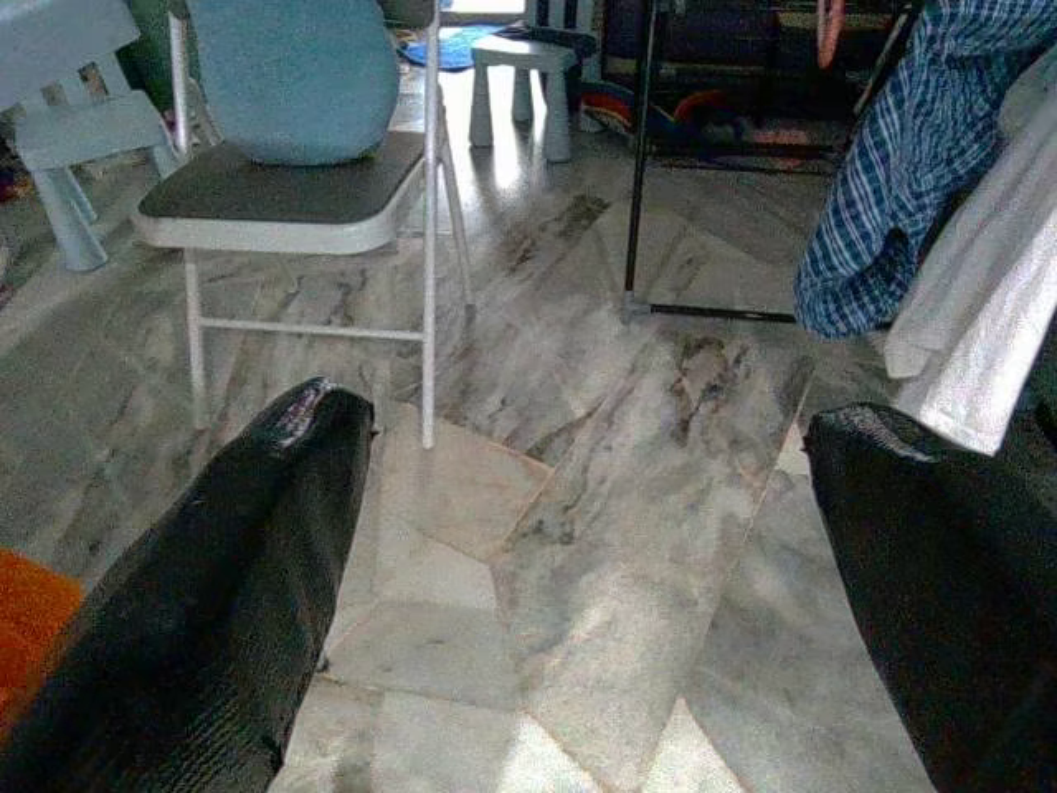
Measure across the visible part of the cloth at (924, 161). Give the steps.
Real size ≈ 12.3 cm
Opposite edges: (860, 129), (970, 184)
Apparent size = sqrt((970 - 860)^2 + (184 - 129)^2) = 123 px
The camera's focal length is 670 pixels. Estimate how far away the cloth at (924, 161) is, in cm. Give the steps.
Depth = focal length * real size / apparent size = 670 * 12.3 / 123 = 67.0 cm
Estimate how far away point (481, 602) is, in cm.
89.2
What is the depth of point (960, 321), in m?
0.726
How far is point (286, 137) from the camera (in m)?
0.938
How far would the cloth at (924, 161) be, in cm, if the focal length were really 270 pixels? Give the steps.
Depth = focal length * real size / apparent size = 270 * 12.3 / 123 = 27.0 cm
